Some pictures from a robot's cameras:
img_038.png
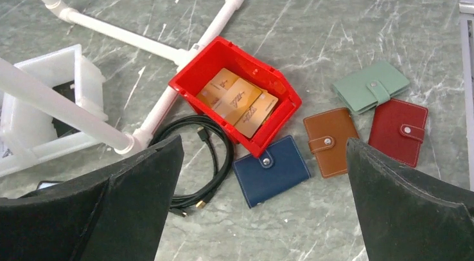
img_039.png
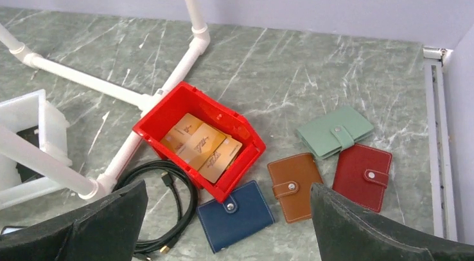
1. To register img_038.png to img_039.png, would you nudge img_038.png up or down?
Down.
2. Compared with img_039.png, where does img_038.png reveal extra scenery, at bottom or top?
Bottom.
